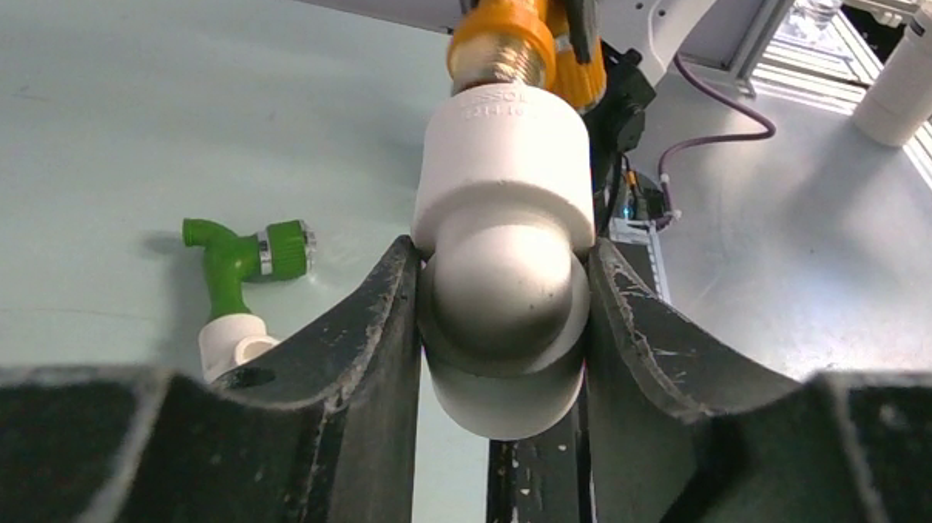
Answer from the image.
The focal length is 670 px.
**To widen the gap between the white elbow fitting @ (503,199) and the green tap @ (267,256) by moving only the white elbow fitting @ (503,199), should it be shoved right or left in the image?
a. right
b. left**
a.

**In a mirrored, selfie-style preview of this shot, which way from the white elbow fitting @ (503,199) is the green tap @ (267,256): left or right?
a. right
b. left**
a.

